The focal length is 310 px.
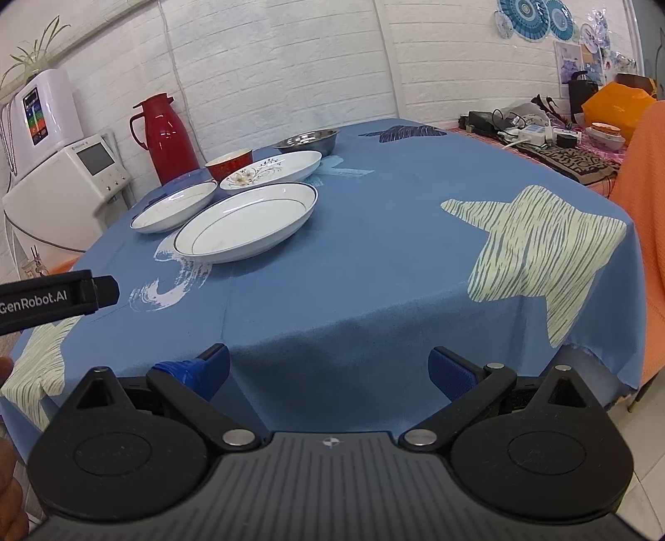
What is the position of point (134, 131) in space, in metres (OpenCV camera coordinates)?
(-0.652, -0.461, 0.797)

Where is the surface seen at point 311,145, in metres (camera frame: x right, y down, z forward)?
(-0.039, -0.242, 0.566)

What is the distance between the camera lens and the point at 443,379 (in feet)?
0.38

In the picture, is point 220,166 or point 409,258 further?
point 220,166

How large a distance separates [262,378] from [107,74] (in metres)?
1.14

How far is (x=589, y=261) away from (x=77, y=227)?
115.4 cm

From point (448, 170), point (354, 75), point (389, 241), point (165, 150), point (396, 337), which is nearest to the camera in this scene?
point (396, 337)

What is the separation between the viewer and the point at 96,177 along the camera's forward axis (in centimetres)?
69.7

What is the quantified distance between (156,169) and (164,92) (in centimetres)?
24.8

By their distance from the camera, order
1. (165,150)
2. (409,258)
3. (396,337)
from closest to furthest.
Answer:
(396,337) < (409,258) < (165,150)

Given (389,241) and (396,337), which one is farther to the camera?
(389,241)

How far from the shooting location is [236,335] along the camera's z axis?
22.1 centimetres

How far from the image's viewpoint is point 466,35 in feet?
2.68

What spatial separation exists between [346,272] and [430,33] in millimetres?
1053

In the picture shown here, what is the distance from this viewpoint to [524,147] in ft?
2.38

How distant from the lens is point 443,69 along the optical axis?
34.89 inches

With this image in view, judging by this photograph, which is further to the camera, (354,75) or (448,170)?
(354,75)

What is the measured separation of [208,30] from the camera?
2.315 feet

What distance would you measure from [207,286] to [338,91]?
864mm

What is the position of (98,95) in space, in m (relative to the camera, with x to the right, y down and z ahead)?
(-0.812, -0.610, 0.712)

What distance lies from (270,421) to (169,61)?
1058 mm

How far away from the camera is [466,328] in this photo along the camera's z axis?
0.22 meters

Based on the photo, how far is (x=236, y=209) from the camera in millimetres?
415
